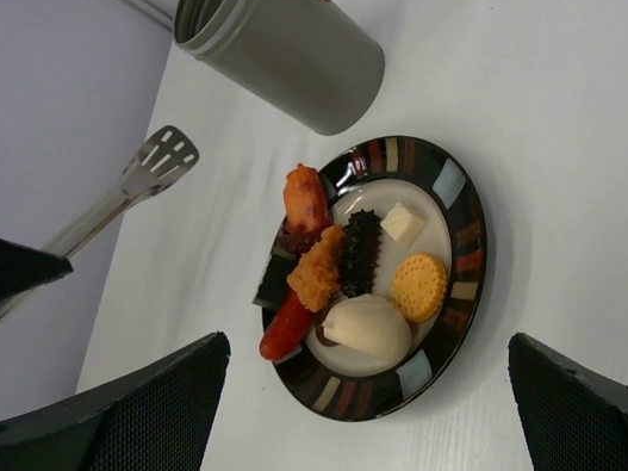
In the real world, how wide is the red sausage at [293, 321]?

0.027 metres

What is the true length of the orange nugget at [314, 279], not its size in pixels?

0.054 metres

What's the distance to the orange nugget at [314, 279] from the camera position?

0.353 metres

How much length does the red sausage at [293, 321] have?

0.049 metres

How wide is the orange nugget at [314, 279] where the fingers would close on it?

0.034 metres

